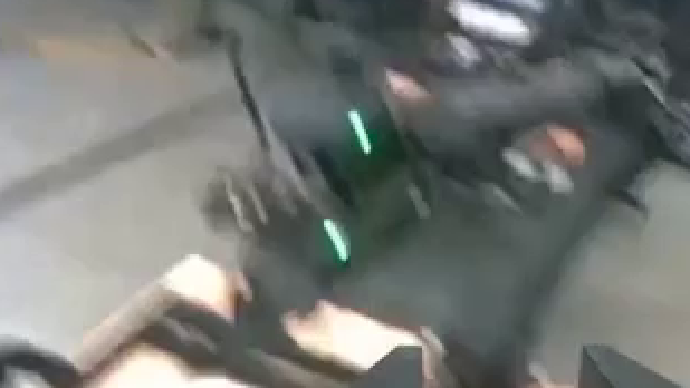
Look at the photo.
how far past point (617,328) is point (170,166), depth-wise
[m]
0.57
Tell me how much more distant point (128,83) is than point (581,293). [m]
1.11
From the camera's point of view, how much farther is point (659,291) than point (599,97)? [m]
2.34
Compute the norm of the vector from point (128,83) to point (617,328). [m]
2.71
